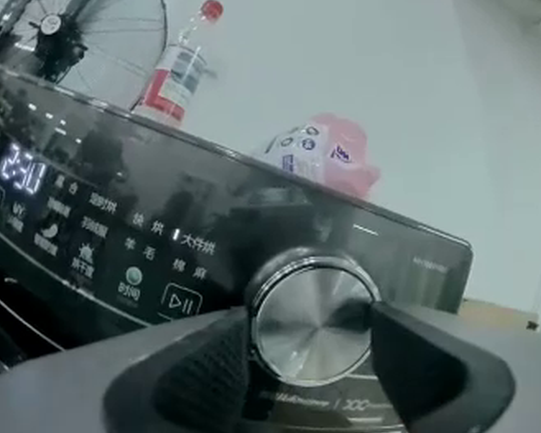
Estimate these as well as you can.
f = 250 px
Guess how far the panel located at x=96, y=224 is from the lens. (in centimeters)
11.2 cm
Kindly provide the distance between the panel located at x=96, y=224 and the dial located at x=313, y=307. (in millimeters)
108 mm
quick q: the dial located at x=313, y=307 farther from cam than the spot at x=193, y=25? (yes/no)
no
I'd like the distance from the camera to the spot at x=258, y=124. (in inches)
33.4 in
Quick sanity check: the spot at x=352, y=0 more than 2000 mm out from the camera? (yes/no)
no
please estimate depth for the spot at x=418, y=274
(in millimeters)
126 mm
